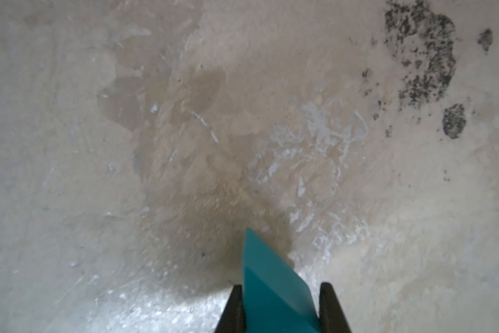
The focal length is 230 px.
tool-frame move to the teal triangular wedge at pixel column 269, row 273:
2 millimeters left, 15 millimeters up, 0 millimeters back
